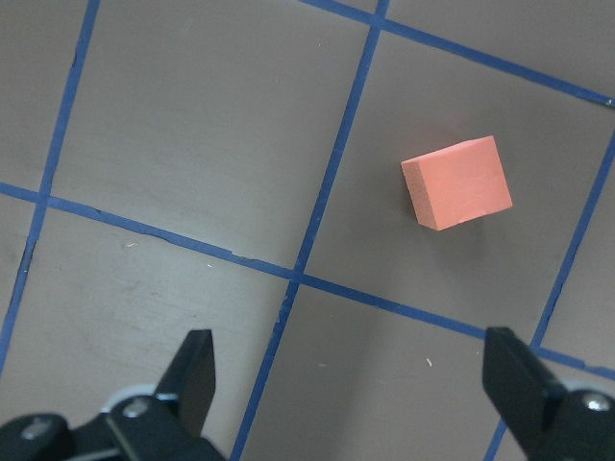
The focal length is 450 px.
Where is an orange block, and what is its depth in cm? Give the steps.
Position in the image: (455, 182)
Edges: (412, 198), (501, 170)
Apparent size = sqrt((501 - 412)^2 + (198 - 170)^2) = 93 px
True size ≈ 7.7 cm
Distance from the camera = focal length * true size / apparent size = 450 * 7.7 / 93 = 37.3 cm
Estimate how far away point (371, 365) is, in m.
0.43
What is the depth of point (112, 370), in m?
0.42
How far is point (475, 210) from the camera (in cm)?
35.8
